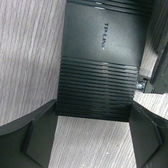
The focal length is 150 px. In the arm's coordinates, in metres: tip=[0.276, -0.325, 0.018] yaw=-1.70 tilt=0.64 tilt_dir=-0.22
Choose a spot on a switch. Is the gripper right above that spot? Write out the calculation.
Switch: pixel (101, 45)
Going straight down, the gripper lands at: (91, 102)
Offset right in the picture: about 0.007 m
Offset up in the picture: about 0.054 m
Picture right, in the arm's axes = (cos(yaw), sin(yaw)) = (cos(-1.70), sin(-1.70)) = (-0.129, -0.992)
Picture up, in the arm's axes = (-sin(yaw), cos(yaw)) = (0.992, -0.129)
Move = offset right * picture right + offset up * picture up = 0.007 * (-0.129, -0.992) + 0.054 * (0.992, -0.129) = (0.053, -0.014) m
New position = tip + move = (0.276, -0.325) + (0.053, -0.014) = (0.329, -0.339) m
Distance to move = sqrt(0.053^2 + (-0.014)^2) = 0.055 m
Lined up (within 0.02 m)? 0.055 >= 0.02, so no
